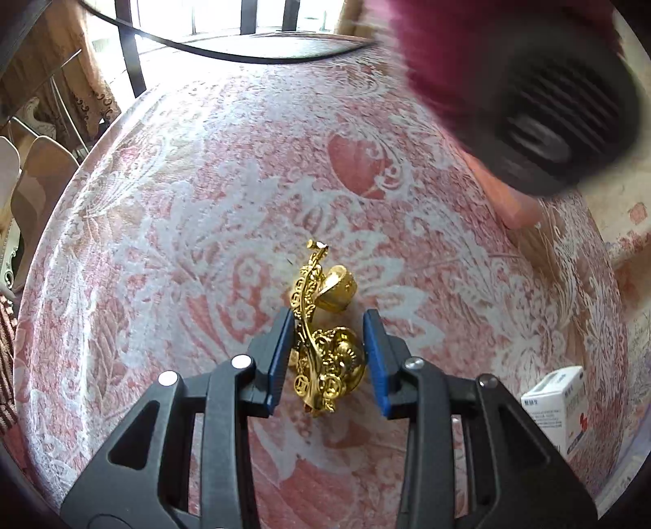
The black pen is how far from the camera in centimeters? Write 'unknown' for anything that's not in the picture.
unknown
What's the distance to the gold ornament from the camera position in centimeters? Write 'unknown' for anything that's not in the picture.
10.5
Of pixel (139, 354) and pixel (343, 184), which is a longer way from the camera?
pixel (343, 184)
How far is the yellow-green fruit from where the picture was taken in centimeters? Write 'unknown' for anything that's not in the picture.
unknown
Find the distance between pixel (352, 135) and the camera. [centimeters]
19.8
